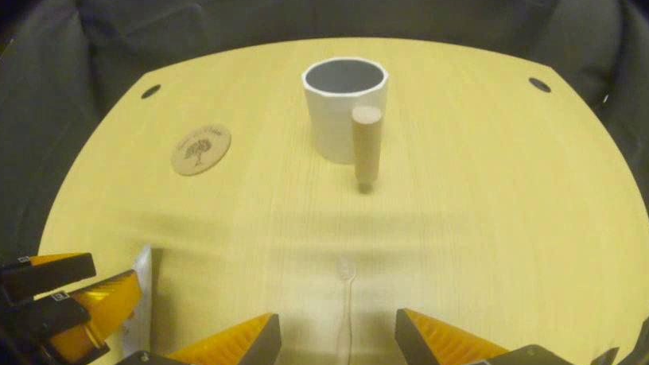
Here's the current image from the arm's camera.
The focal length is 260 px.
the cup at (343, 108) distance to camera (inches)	8.7
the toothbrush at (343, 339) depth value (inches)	7.0
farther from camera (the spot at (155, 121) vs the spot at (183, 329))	spot at (155, 121)
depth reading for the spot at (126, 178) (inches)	12.8
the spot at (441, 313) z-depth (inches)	7.0
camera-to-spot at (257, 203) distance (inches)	10.8
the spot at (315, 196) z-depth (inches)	10.6
